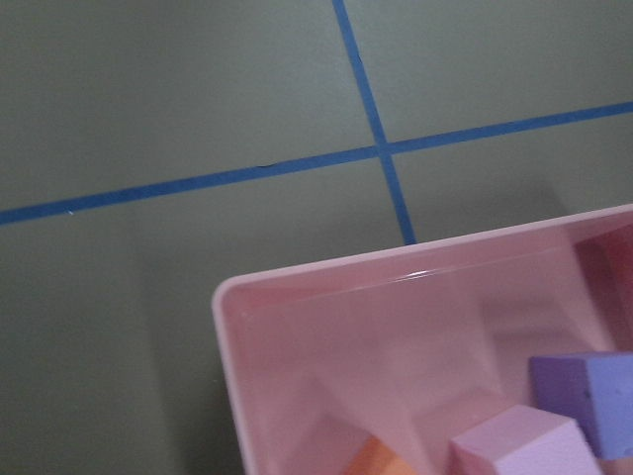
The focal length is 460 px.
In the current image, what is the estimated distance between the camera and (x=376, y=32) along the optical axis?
401 mm

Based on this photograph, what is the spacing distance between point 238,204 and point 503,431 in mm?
247

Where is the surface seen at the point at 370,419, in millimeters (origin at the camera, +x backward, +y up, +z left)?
(-325, -127, -38)

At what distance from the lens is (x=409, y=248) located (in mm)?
267

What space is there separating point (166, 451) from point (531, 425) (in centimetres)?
24.4

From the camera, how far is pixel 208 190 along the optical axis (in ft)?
1.173

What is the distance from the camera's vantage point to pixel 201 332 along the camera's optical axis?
33.4cm

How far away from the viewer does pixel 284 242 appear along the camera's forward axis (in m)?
0.354

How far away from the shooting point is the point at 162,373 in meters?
0.327

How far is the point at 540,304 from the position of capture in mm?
357

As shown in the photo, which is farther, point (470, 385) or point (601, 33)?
point (601, 33)

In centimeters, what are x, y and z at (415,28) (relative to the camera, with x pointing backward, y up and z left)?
(-40.5, 18.6, -8.8)

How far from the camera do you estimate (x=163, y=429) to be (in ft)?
1.046

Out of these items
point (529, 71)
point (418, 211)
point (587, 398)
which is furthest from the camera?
point (529, 71)

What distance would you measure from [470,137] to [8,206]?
1.205 feet

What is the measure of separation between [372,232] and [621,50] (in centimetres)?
29.6

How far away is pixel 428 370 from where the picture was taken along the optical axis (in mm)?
337

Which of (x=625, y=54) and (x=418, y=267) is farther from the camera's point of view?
(x=625, y=54)

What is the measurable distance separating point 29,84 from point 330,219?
262 mm

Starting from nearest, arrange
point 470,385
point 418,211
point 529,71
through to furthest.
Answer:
1. point 470,385
2. point 418,211
3. point 529,71

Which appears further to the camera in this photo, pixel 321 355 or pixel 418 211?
pixel 418 211

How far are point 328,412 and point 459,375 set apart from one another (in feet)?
0.328

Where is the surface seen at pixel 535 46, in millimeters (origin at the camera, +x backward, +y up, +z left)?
(-412, 174, -197)
